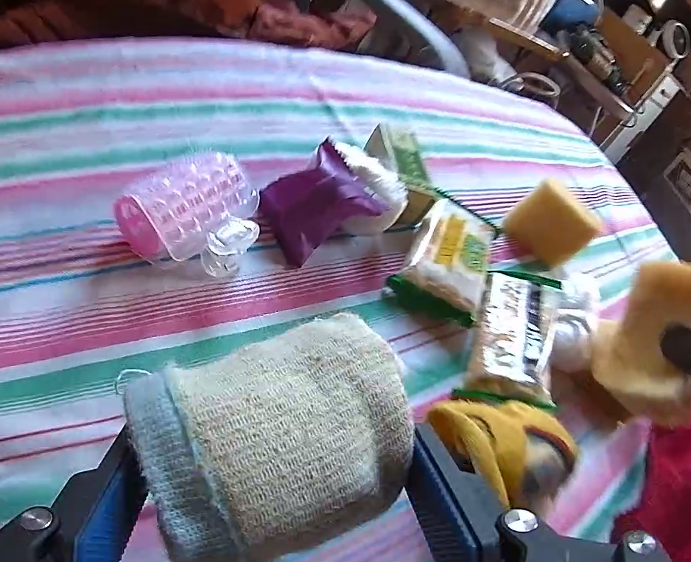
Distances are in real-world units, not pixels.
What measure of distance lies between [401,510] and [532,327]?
0.135 metres

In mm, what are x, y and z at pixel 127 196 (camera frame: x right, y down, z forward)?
(-97, -40, 186)

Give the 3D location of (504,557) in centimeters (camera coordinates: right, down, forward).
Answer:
(3.2, 5.1, 7.1)

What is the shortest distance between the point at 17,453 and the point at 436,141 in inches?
15.43

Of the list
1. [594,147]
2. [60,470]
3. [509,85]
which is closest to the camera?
[60,470]

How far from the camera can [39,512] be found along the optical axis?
0.063 m

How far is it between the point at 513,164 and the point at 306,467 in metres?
0.436

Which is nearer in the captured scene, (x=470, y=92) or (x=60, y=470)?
(x=60, y=470)

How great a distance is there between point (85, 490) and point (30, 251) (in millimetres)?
155

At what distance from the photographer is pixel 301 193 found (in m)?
0.238

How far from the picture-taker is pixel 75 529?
0.203 feet

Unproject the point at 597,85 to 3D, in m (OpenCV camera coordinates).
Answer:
(0.978, -0.738, 1.415)

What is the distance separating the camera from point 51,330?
0.538 feet

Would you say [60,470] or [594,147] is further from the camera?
[594,147]

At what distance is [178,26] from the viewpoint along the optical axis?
1.231 ft

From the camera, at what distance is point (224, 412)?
0.093m

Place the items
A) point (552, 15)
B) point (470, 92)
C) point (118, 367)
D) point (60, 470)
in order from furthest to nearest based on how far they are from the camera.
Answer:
point (552, 15) → point (470, 92) → point (118, 367) → point (60, 470)

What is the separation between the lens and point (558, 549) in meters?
0.065

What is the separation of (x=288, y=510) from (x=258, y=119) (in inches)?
11.18

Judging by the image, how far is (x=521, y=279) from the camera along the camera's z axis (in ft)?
0.949

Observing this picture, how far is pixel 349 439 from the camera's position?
0.098 metres

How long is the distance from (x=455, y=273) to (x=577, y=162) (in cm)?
42.6

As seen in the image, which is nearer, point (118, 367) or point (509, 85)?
point (118, 367)
